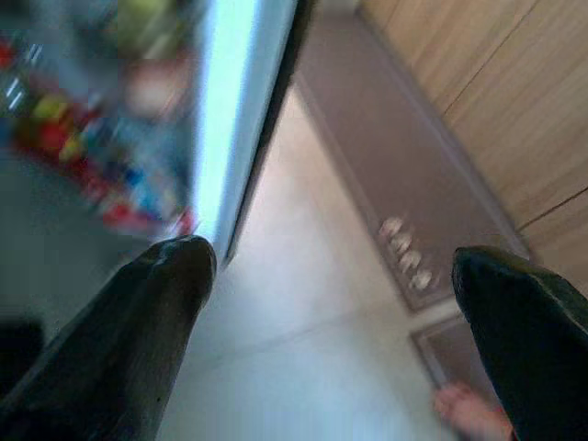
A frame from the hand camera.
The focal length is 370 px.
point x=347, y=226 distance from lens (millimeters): 917
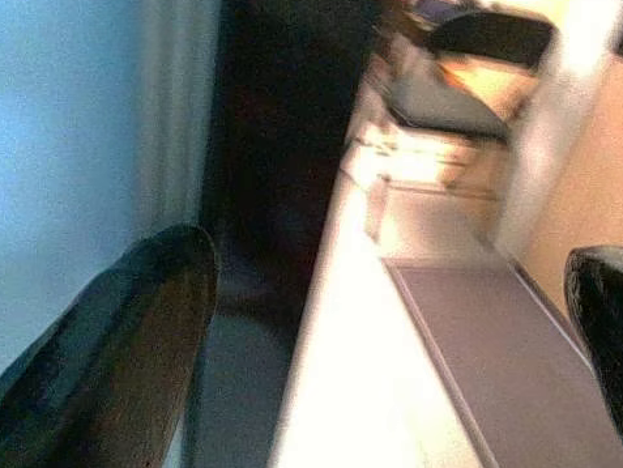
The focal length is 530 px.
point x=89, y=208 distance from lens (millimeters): 98
